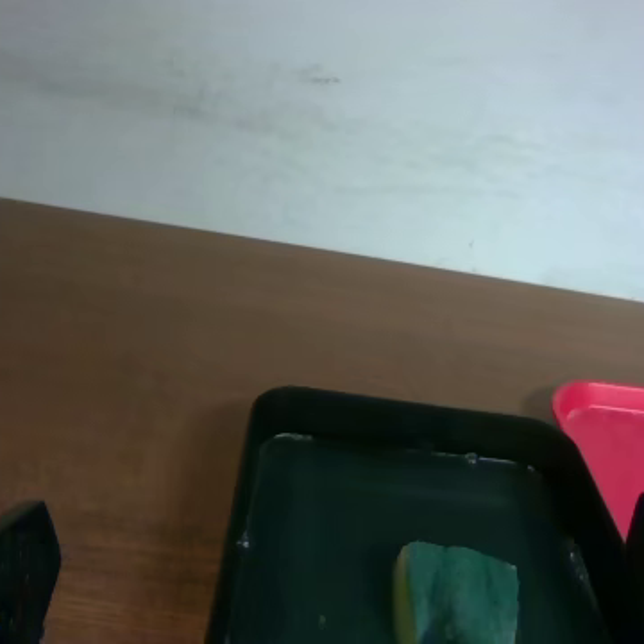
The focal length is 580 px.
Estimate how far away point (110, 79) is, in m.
0.55
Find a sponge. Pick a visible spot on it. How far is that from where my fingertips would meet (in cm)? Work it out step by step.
Where the fingertips would meet: pixel (340, 529), depth ~ 9.5 cm
Sponge: pixel (455, 584), depth ~ 25.7 cm
Ahead = object depth - fingertip depth = 25.7 - 9.5 = 16.2 cm
Right of the fingertips ~ 4.9 cm
Down from the fingertips ~ 8.2 cm
Straight-line distance = sqrt(ahead**2 + right**2 + down**2) = sqrt(16.2**2 + 4.9**2 + 8.2**2) = 18.8 cm
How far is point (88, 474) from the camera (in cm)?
31.3
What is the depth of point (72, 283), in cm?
48.4
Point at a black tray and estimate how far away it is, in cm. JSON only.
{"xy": [374, 474], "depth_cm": 34.2}
